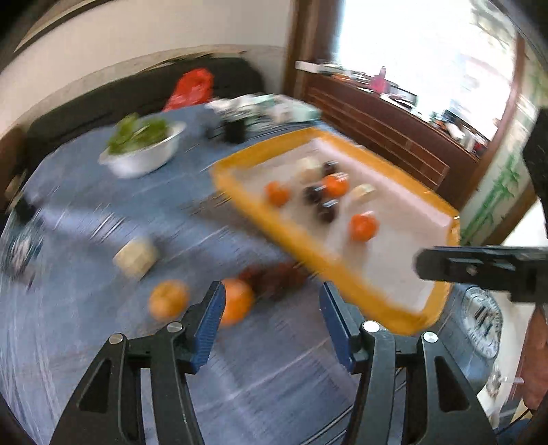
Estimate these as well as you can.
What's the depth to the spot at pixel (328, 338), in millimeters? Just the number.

173

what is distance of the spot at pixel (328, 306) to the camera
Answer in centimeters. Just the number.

9.6

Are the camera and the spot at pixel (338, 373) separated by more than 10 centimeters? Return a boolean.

true

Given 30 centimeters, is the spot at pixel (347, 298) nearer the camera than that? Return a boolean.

true

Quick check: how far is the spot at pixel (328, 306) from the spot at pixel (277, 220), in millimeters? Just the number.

125

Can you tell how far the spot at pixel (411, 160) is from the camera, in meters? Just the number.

0.752

